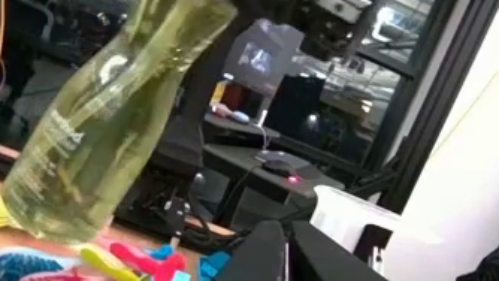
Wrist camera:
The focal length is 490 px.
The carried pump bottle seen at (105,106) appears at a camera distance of 23.5 cm.
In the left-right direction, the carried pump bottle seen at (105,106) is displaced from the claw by 7.0 cm to the left.
